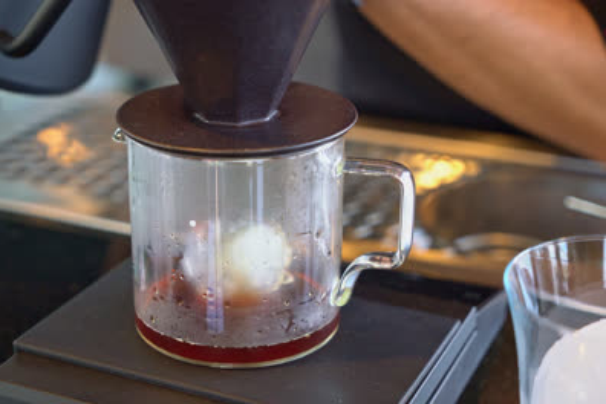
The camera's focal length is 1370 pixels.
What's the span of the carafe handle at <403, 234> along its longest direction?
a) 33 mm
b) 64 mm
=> b
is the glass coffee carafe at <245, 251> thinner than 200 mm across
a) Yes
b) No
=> a
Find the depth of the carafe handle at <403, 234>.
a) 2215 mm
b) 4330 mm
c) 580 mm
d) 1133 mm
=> c
